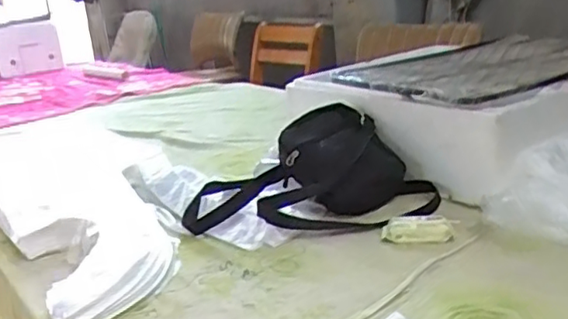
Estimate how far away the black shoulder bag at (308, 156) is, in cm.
90.3
